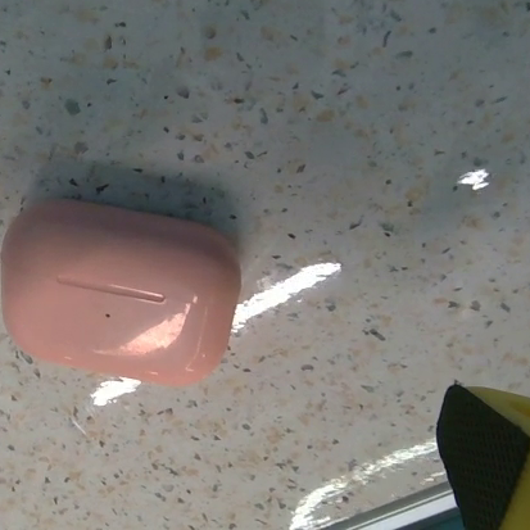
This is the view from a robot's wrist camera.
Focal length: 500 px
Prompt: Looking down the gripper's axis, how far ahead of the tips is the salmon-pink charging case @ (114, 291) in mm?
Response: approx. 34 millimeters

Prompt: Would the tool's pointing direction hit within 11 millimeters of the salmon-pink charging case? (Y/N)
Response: N

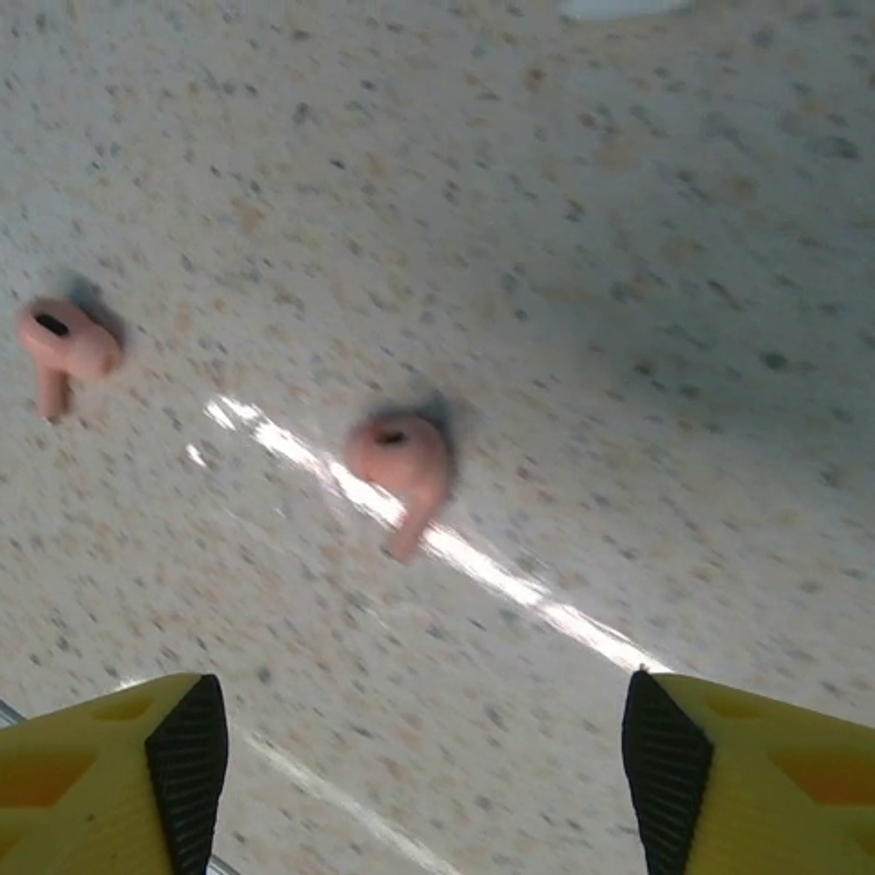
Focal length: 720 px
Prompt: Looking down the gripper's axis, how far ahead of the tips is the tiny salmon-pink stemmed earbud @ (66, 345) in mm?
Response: approx. 85 millimeters

